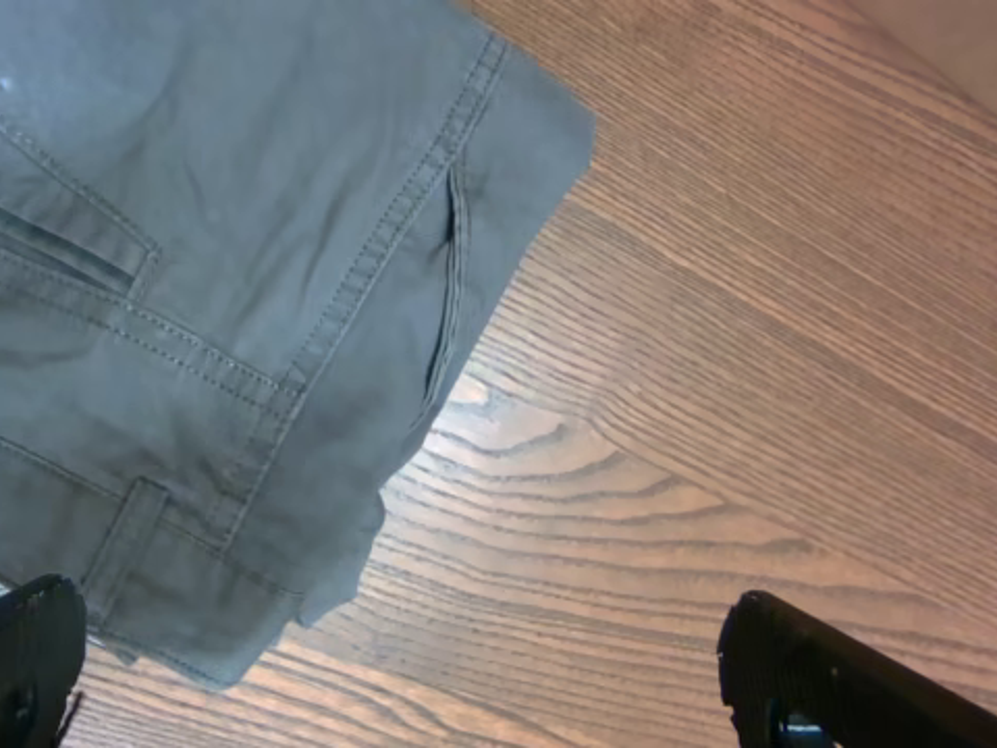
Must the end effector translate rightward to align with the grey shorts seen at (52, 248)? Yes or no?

no

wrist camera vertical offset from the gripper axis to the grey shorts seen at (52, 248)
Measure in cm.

up 1.6 centimetres

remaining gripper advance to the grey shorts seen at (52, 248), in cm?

13.3 centimetres

